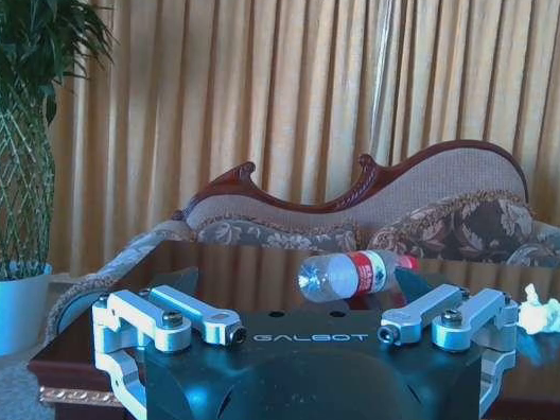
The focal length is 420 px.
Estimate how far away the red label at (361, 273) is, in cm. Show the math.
True size ≈ 5.8 cm
Edges: (358, 251), (365, 293)
Size in the image = sqrt((365 - 358)^2 + (293 - 251)^2) = 43 px
Distance from the camera = focal length * true size / size in the image = 420 * 5.8 / 43 = 56.7 cm
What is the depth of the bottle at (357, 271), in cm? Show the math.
True size ≈ 6.0 cm
Edges: (355, 252), (360, 295)
Size in the image = sqrt((360 - 355)^2 + (295 - 252)^2) = 43 px
Distance from the camera = focal length * true size / size in the image = 420 * 6.0 / 43 = 58.6 cm
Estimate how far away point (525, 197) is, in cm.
198.9
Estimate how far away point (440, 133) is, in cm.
253.3
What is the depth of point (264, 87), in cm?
245.4
